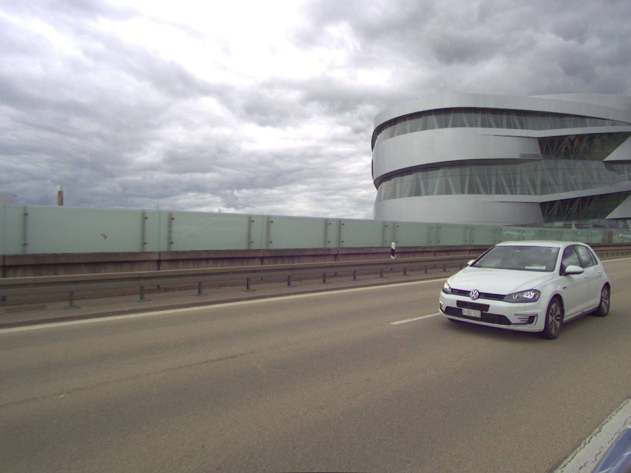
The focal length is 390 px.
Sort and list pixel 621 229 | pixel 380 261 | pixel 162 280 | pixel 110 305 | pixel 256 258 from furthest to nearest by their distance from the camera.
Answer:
pixel 621 229 → pixel 380 261 → pixel 256 258 → pixel 162 280 → pixel 110 305

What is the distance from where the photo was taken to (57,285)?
24.7 ft

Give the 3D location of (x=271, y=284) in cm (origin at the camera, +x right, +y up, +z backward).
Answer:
(-123, -131, -1119)

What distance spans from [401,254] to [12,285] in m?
12.5

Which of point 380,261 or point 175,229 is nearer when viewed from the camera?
point 175,229

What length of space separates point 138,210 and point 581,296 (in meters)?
9.37

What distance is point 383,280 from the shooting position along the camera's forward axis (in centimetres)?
1252

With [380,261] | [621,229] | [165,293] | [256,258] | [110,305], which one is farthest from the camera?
[621,229]

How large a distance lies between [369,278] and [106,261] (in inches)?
301

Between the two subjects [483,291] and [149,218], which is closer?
[483,291]

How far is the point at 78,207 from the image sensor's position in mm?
8827

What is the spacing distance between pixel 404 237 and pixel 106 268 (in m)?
10.9

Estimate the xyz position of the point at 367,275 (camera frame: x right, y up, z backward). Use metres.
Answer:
(1.85, -1.31, -13.75)

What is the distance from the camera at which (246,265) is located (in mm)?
9963

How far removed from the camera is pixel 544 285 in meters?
5.69

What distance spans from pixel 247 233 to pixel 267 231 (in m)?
0.67

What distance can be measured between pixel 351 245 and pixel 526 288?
27.9ft

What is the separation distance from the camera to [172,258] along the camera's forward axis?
33.4ft

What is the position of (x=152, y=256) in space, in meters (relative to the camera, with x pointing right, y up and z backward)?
(-4.00, -0.46, -9.74)

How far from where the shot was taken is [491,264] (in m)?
6.92

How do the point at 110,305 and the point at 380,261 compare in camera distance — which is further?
the point at 380,261

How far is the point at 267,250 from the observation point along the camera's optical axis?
11.8 metres

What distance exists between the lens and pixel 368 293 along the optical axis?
1002 cm
